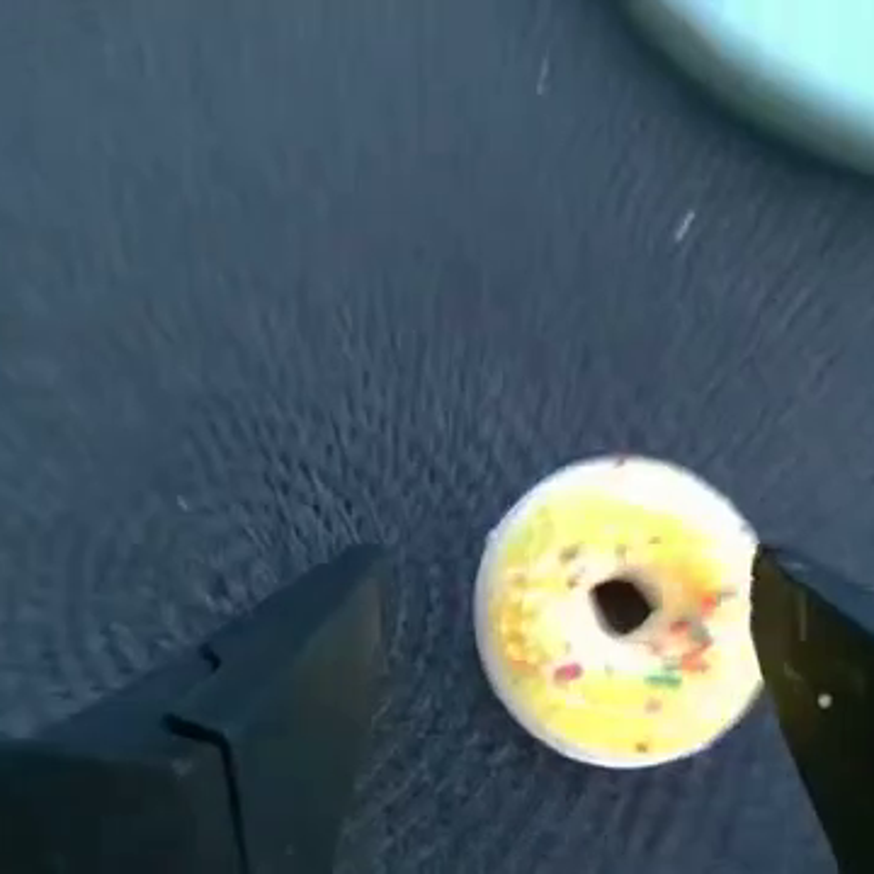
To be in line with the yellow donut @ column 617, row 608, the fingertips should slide 0.9 cm right.
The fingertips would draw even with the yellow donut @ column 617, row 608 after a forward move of 1.0 cm.
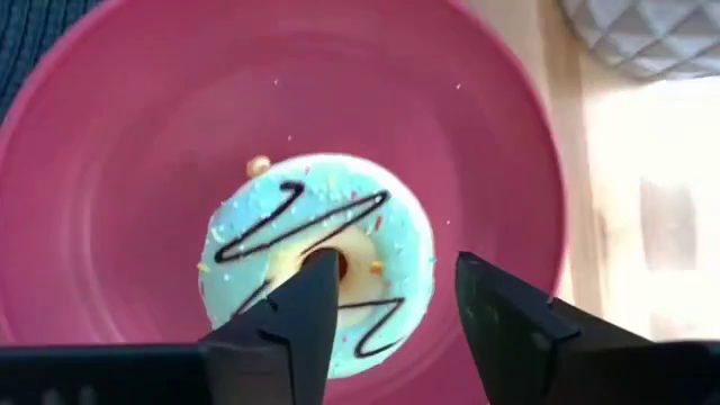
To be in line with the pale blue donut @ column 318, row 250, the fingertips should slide 2.3 cm left.
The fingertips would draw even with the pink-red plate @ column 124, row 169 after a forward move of 2.8 cm.
